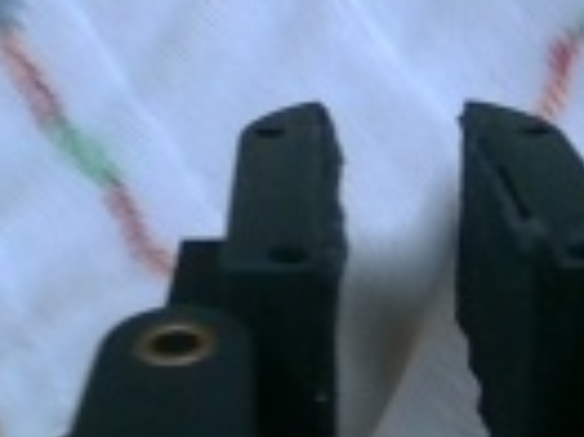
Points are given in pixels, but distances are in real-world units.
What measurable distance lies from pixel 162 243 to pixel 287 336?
7.1 cm

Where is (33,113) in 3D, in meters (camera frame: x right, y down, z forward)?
(-0.042, -0.017, 0.159)

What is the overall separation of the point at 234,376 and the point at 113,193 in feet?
0.283

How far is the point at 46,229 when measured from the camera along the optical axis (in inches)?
5.82

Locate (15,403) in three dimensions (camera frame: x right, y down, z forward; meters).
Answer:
(-0.037, 0.024, 0.134)

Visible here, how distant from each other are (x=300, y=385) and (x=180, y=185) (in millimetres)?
80

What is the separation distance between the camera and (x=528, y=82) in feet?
0.551

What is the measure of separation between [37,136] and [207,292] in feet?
0.279

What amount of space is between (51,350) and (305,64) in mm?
64

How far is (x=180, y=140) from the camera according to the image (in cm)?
15.8

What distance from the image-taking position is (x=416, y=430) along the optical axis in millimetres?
135

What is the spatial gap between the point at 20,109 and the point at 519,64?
8.6 centimetres

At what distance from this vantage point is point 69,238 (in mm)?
146

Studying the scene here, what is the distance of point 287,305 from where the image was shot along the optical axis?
0.246 feet

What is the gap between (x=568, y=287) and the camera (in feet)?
0.239

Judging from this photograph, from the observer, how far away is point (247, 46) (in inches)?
6.55

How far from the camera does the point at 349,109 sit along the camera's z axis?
16.3 cm

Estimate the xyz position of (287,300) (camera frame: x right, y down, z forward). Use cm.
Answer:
(0.0, 0.6, 7.5)
